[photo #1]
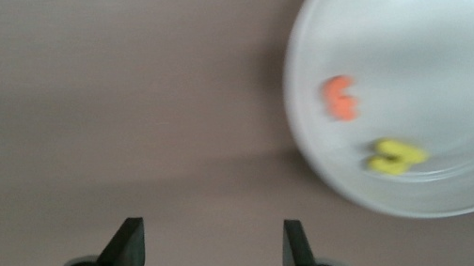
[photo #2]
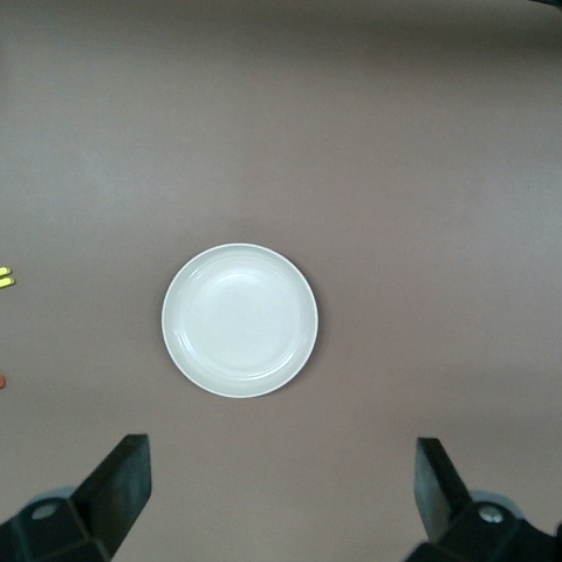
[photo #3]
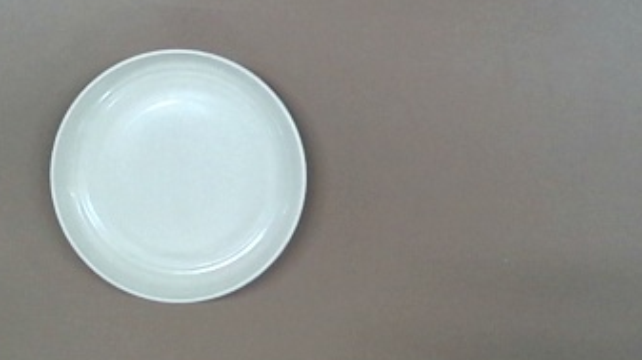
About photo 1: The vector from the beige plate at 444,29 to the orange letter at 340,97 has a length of 8.0cm.
